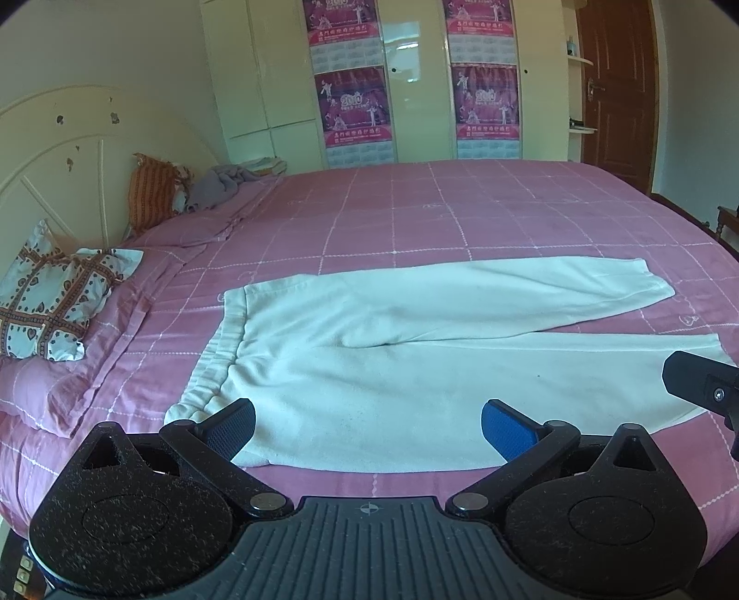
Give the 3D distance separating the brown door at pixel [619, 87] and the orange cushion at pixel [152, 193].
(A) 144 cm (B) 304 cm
B

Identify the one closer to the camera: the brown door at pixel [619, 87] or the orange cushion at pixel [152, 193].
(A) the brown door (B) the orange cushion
B

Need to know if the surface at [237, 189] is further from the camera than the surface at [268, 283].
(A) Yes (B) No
A

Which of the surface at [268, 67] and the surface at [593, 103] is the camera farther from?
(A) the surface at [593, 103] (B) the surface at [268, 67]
A

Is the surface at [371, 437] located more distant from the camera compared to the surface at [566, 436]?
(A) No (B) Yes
B

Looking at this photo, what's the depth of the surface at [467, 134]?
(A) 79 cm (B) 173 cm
B

